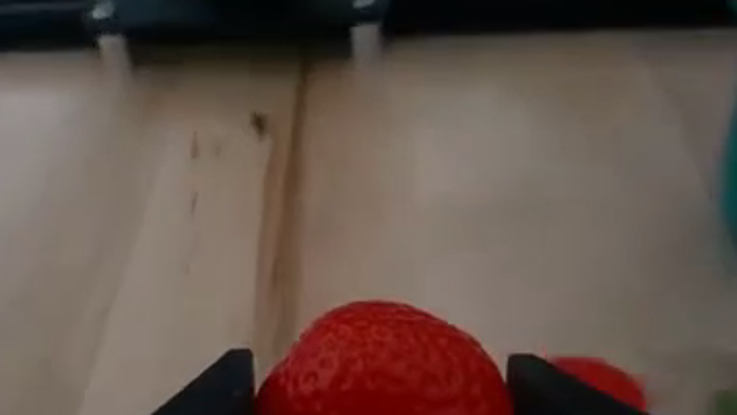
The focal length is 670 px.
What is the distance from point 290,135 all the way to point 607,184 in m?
0.114

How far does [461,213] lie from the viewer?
0.222m

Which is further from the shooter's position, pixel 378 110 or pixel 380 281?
pixel 378 110

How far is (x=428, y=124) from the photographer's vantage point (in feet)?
0.841

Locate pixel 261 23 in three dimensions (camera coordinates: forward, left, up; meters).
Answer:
(0.279, 0.045, 0.075)

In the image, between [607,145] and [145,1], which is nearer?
[607,145]

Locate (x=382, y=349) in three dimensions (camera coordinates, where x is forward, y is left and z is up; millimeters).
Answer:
(94, -2, -20)

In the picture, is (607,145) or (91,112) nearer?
(607,145)

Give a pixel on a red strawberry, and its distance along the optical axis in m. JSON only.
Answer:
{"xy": [382, 403], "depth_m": 0.090}

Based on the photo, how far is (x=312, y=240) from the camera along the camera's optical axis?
8.46 inches

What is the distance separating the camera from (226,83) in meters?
0.281

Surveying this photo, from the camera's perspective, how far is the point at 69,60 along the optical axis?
0.985ft

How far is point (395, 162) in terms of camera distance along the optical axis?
0.242 m

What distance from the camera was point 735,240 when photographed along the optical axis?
21.0 cm

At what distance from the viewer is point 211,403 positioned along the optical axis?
0.265 feet

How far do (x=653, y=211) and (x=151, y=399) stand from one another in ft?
0.539

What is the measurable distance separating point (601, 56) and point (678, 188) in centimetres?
8.0

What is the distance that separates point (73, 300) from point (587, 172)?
0.570 feet
